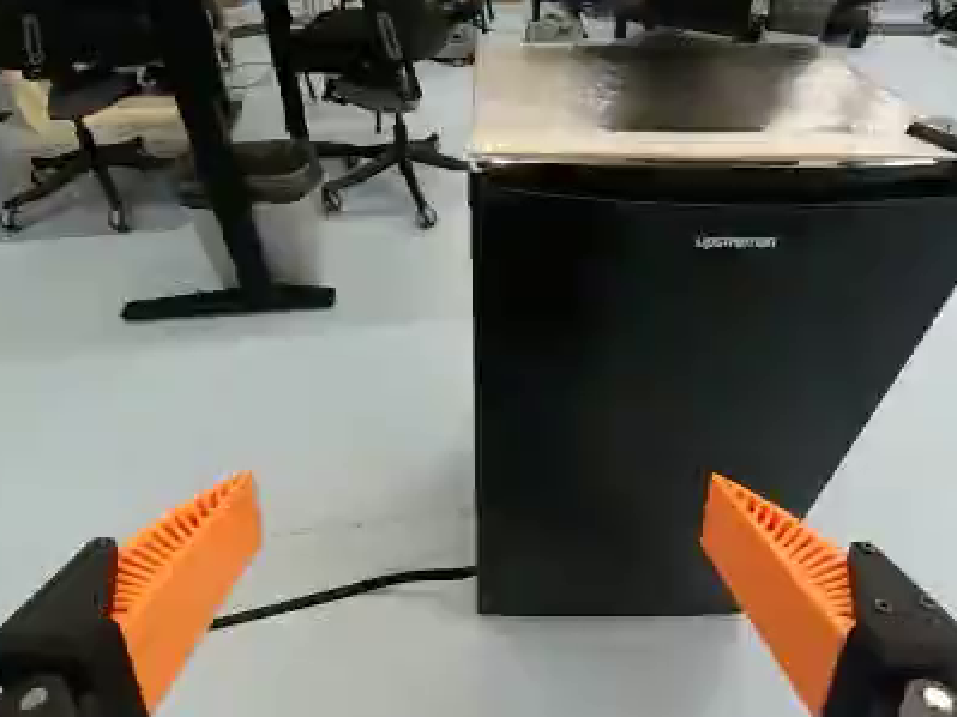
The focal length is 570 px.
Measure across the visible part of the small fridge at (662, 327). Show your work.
Actual span ≈ 44.8 cm
Edges: (476, 327), (927, 327)
Span in the image = 927 - 476 = 451 px
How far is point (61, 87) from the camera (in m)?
1.776
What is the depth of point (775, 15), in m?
3.540
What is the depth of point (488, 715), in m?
0.826
